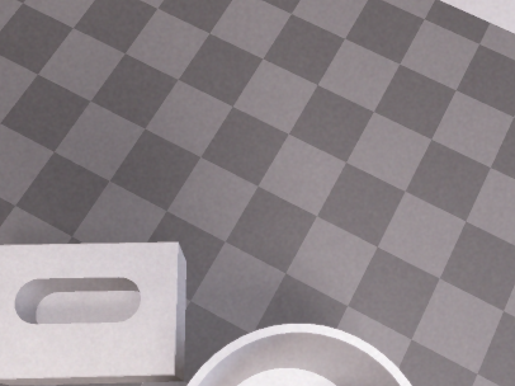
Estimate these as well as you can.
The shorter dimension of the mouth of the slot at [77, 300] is 20 mm.
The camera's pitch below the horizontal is 68°.
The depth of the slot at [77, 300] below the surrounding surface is 26 mm.
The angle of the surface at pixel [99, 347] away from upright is 90°.
